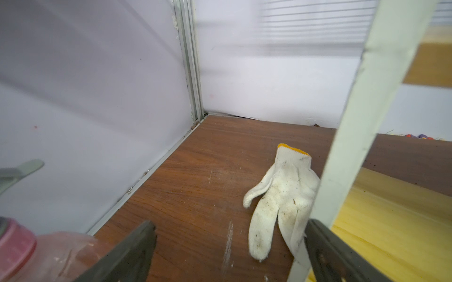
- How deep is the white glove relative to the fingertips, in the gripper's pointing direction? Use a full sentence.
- Counting only the direction the gripper points, the white glove is ahead of the jaw tips by 10.6cm.
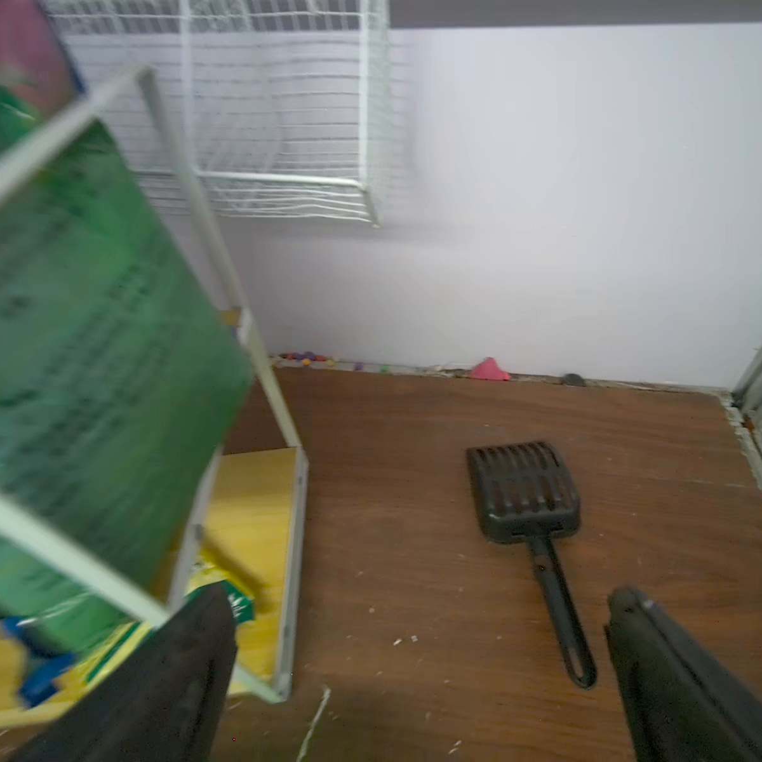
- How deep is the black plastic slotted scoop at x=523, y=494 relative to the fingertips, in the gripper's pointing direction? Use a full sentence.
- Counting only the direction the gripper points, the black plastic slotted scoop at x=523, y=494 is ahead of the jaw tips by 25.8cm.
